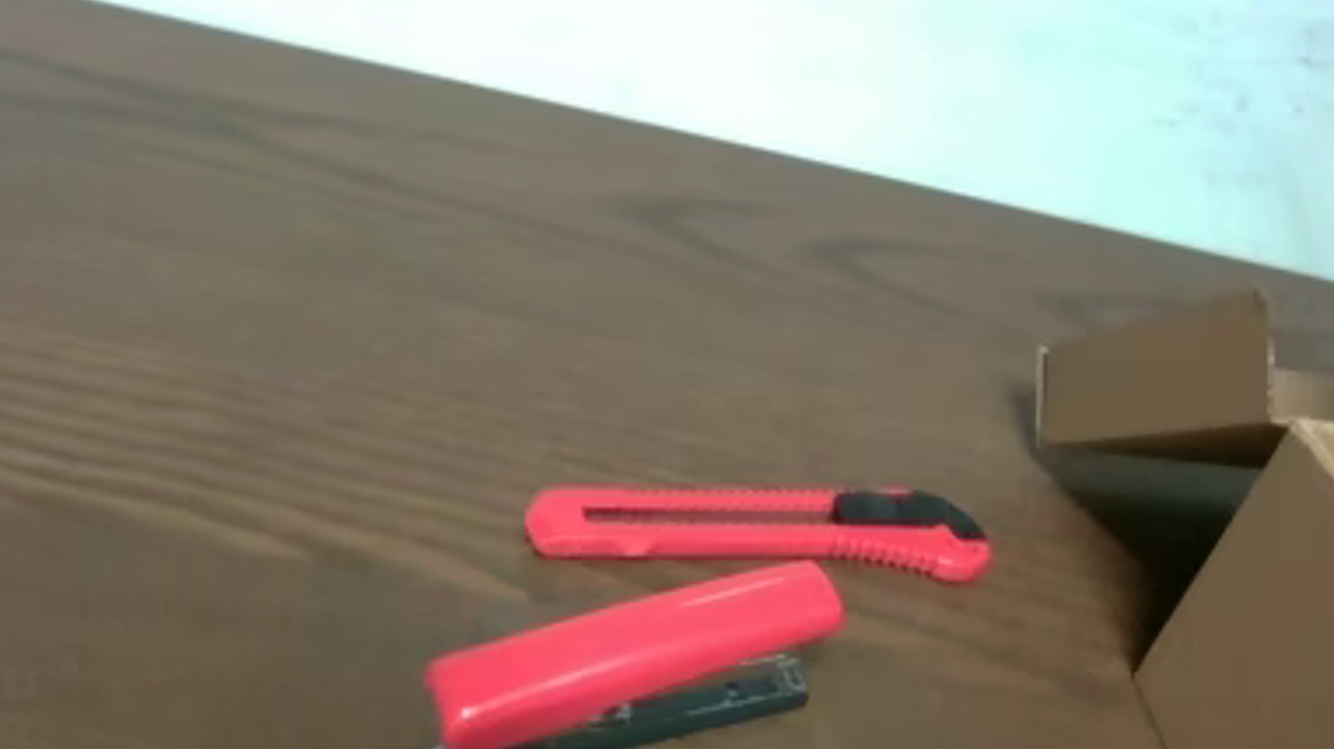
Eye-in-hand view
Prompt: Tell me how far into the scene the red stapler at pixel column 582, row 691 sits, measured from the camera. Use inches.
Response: about 10.4 inches

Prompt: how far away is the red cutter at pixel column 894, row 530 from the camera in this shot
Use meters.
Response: about 0.361 meters

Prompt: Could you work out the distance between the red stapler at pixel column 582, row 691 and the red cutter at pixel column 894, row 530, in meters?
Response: about 0.133 meters

